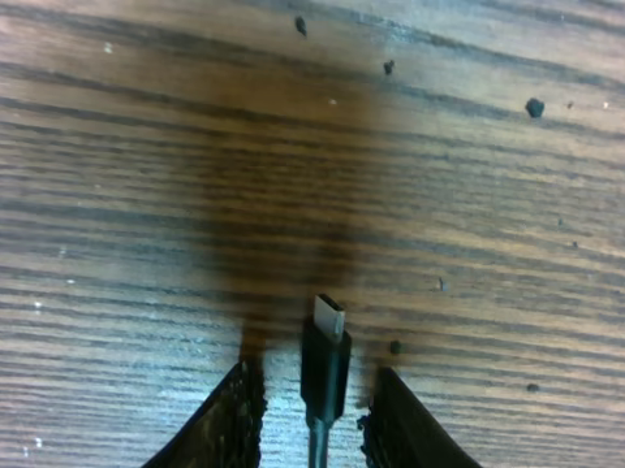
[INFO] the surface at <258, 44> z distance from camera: 0.076 metres
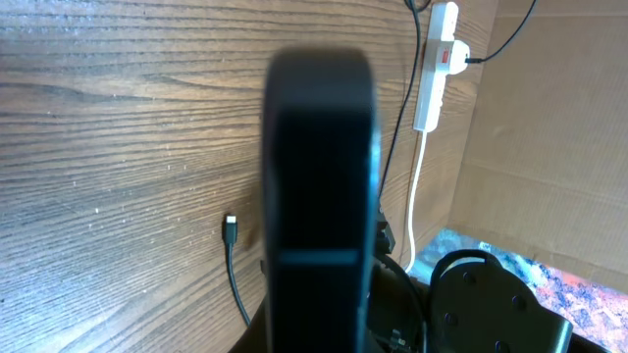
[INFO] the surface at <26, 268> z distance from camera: 0.184 metres
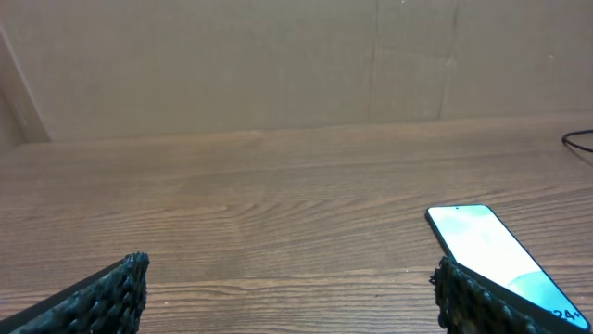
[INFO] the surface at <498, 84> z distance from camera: 0.593 metres
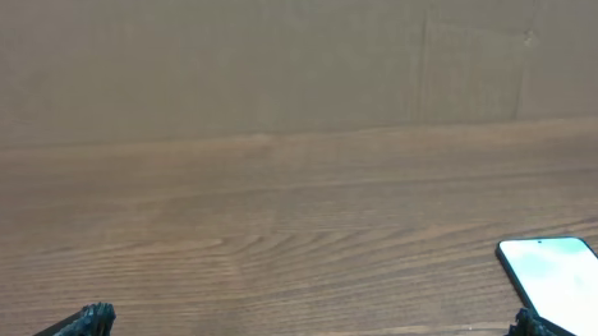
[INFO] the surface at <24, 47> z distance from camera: 0.578 metres
